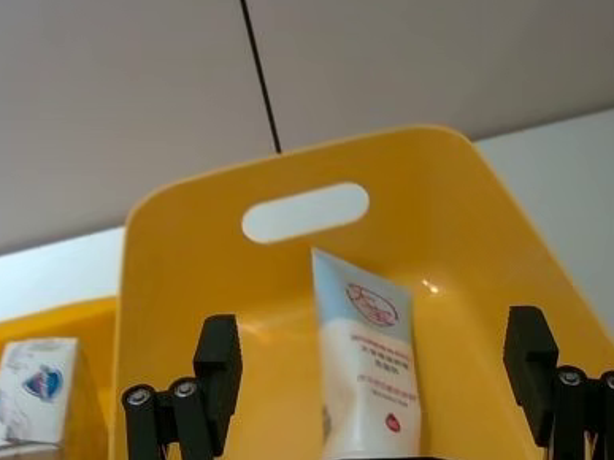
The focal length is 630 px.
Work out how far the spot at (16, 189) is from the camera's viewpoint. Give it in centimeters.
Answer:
45.9 cm
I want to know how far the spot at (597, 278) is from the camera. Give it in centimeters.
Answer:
37.6 cm
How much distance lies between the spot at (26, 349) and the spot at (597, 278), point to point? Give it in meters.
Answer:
0.320 m
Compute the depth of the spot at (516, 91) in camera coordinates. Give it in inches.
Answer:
18.5 in
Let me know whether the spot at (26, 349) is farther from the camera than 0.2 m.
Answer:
yes
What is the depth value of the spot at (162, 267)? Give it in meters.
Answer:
0.333 m
